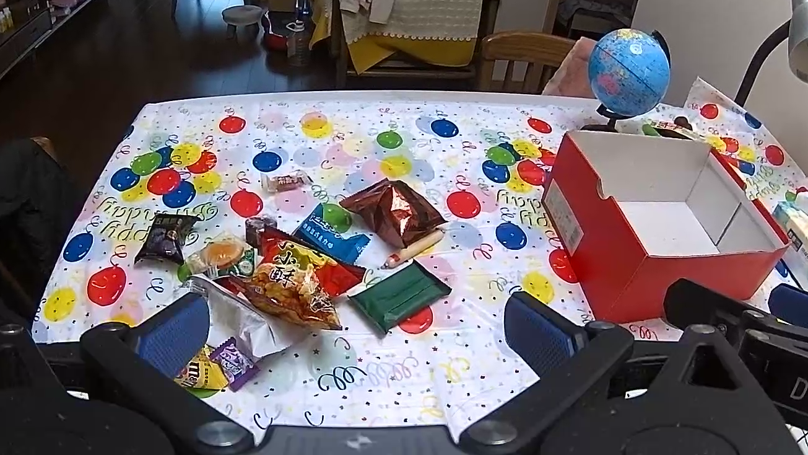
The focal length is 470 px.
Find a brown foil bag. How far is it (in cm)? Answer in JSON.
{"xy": [394, 209], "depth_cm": 48.2}
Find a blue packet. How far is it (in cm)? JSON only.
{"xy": [332, 234], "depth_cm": 44.5}
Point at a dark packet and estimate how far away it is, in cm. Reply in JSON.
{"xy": [165, 239], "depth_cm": 44.4}
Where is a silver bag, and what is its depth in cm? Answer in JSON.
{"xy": [245, 318], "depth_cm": 37.1}
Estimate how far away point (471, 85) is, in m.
2.347
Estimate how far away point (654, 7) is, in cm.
113.1
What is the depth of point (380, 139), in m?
0.662
